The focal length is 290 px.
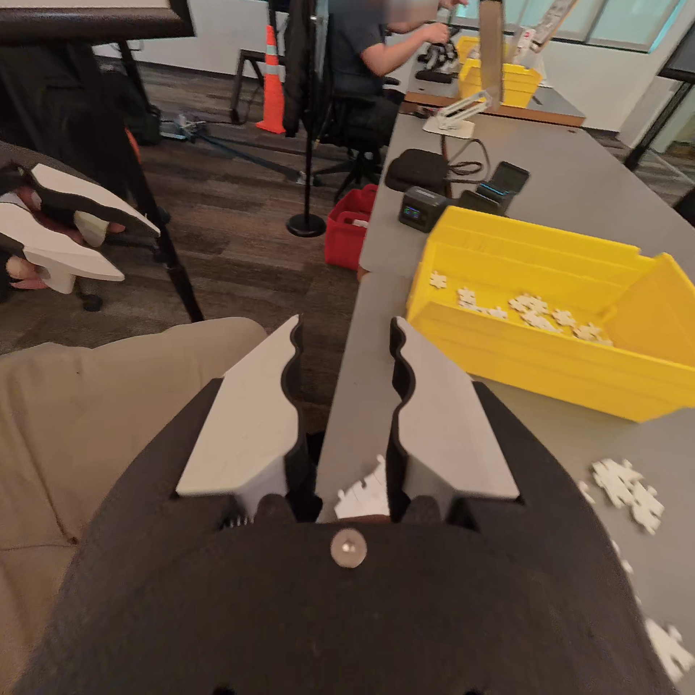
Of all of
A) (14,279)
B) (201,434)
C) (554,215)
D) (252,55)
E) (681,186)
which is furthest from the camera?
(681,186)

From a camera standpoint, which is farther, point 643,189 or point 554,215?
point 643,189

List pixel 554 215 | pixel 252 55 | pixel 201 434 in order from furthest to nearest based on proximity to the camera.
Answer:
pixel 252 55
pixel 554 215
pixel 201 434

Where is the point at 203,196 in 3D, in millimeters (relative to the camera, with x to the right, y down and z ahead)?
(-977, -1029, 1985)

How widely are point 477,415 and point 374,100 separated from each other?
6.594 ft

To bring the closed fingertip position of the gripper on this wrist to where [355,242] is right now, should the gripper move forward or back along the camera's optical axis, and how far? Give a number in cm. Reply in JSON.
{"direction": "forward", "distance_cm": 128.7}

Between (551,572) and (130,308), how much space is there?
5.262 feet

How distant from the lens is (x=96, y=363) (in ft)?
1.037

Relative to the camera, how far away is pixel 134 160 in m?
0.433

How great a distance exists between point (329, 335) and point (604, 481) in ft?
3.555

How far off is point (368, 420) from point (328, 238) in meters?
1.332

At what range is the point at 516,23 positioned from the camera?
10.821ft

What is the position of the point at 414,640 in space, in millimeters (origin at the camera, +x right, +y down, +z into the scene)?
(9, 40, 40)

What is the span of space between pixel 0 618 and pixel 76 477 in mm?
87

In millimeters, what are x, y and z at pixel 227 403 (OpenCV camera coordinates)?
(-34, 16, 83)

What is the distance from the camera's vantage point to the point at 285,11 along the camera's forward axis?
8.156 ft

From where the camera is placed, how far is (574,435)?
31.1 centimetres

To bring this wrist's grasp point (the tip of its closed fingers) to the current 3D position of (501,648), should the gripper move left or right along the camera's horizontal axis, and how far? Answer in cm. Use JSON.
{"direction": "right", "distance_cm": 2.0}

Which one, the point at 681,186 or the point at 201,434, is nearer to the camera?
the point at 201,434

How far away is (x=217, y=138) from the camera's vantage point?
8.701 ft

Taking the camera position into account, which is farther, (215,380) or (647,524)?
(647,524)

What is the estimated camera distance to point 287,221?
1.817 metres

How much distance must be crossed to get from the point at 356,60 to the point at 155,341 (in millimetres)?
1928

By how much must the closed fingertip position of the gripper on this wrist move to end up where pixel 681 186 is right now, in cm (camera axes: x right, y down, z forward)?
(337.5, -160.6, 279.2)

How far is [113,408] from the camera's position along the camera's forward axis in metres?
0.285

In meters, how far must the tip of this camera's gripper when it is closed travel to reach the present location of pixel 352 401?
0.179

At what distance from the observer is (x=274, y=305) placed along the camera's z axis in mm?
1385
